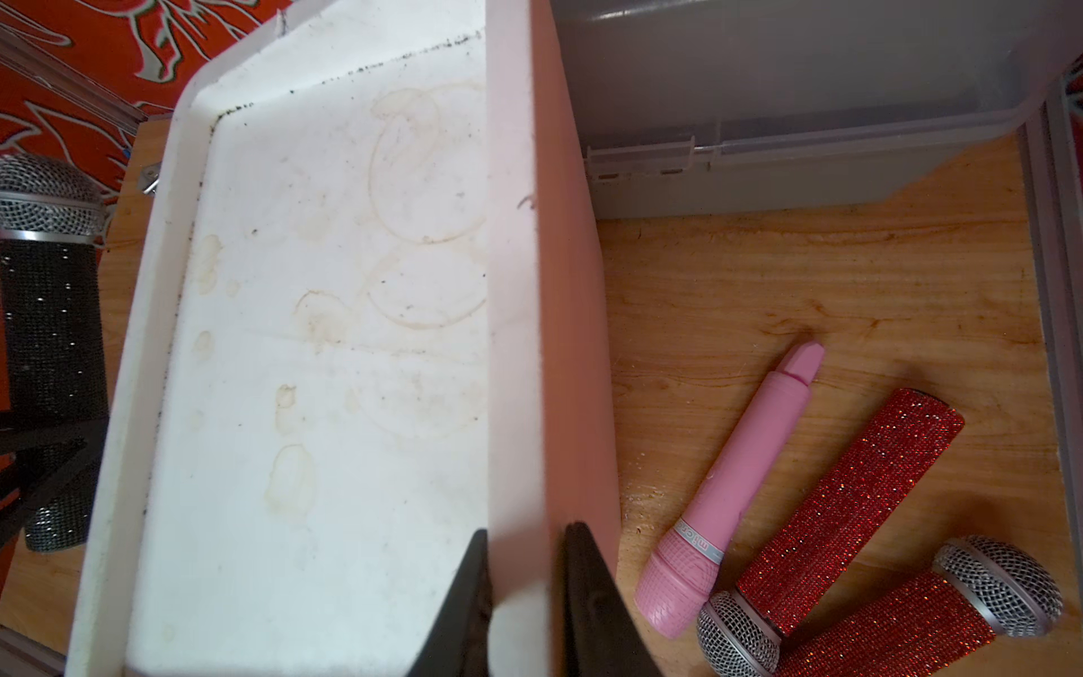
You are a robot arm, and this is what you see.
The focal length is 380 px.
Need to know how long the red glittery cylinder at column 915, row 424 is before moving on.

18.3 cm

Kindly provide the distance between the red glittery cylinder at column 915, row 424 and the red glitter microphone at column 897, row 633.

12.8 cm

Estimate how far from the lens the pink microphone at column 686, row 558 is.

27.9 cm

